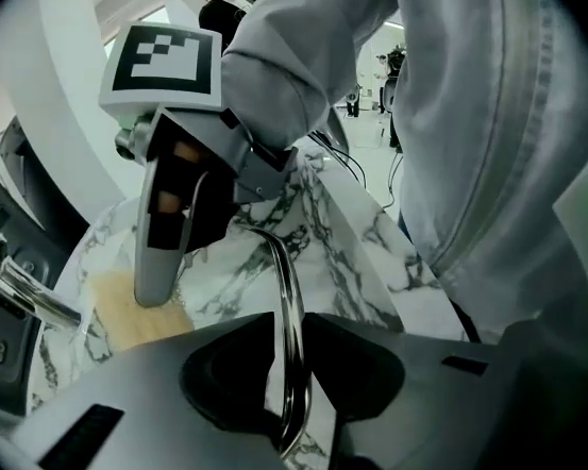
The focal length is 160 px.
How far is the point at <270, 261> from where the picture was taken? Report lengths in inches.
11.3
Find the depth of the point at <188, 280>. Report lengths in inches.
11.0
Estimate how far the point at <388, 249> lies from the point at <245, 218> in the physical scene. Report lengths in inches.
10.0
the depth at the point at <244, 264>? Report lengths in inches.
11.4
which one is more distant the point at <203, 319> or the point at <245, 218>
point at <245, 218>
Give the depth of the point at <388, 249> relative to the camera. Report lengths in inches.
3.4
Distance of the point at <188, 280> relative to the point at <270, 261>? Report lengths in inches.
6.9
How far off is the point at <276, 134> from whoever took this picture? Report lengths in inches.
5.1
